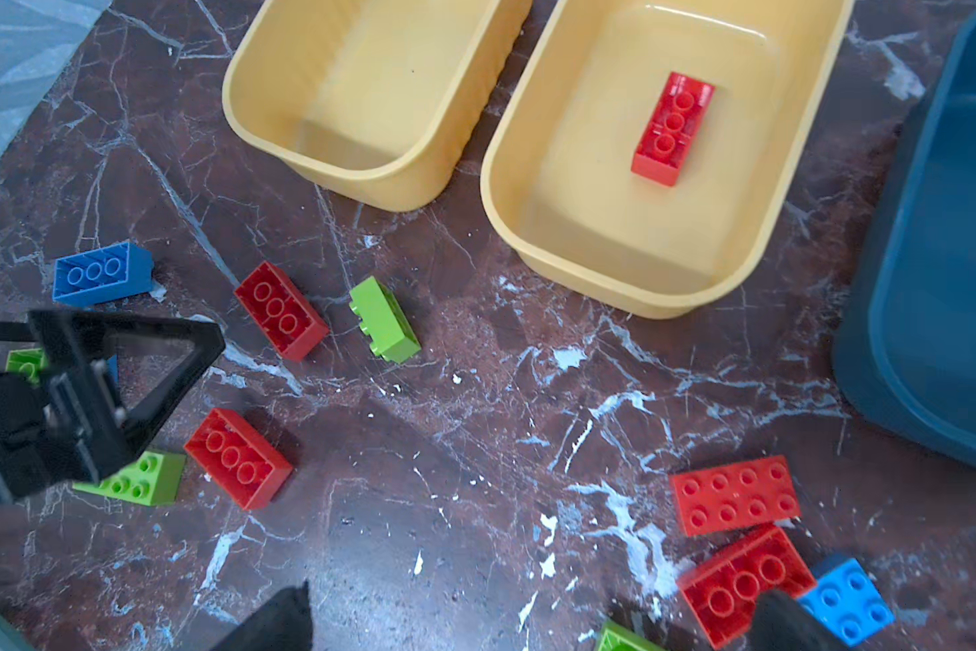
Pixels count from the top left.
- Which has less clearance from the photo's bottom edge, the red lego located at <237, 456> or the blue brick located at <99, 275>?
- The red lego.
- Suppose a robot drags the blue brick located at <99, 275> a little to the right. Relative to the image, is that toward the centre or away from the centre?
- Toward the centre.
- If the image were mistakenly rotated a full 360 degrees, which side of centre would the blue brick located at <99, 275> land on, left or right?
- Left.
